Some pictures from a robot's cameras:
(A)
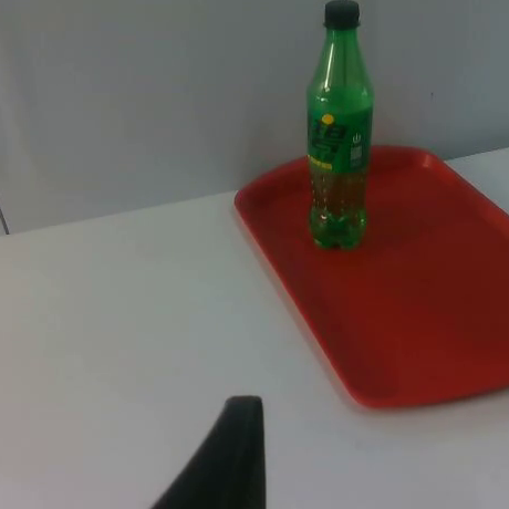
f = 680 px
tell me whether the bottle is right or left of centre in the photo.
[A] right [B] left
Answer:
A
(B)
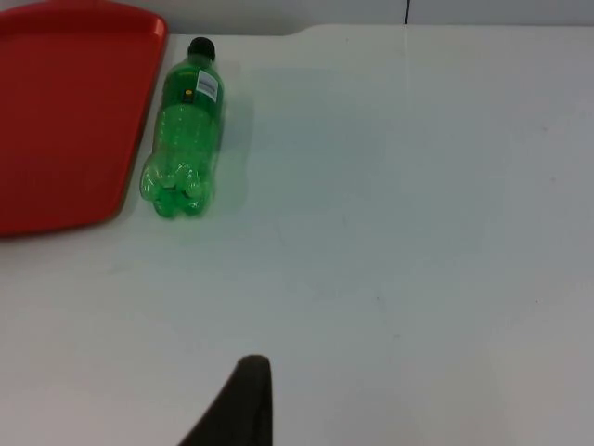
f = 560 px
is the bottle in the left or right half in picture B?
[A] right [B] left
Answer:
B
